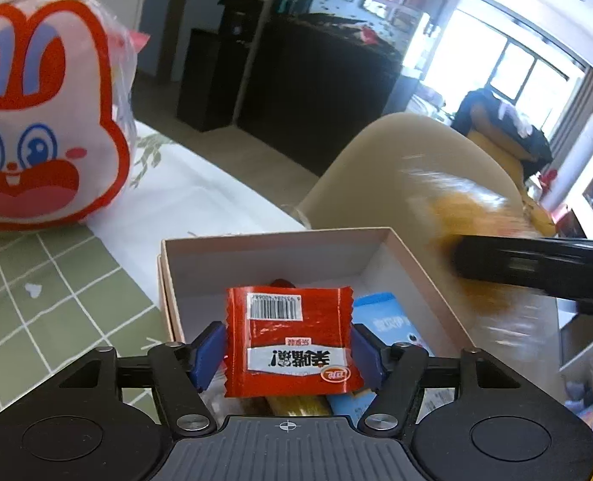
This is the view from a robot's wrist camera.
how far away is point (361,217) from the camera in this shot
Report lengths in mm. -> 613 millimeters
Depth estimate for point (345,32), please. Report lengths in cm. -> 162.5 centimeters
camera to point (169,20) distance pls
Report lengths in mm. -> 2190 millimeters
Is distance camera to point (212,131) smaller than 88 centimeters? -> no
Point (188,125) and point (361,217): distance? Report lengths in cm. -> 192.0 centimeters
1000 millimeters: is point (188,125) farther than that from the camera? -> yes
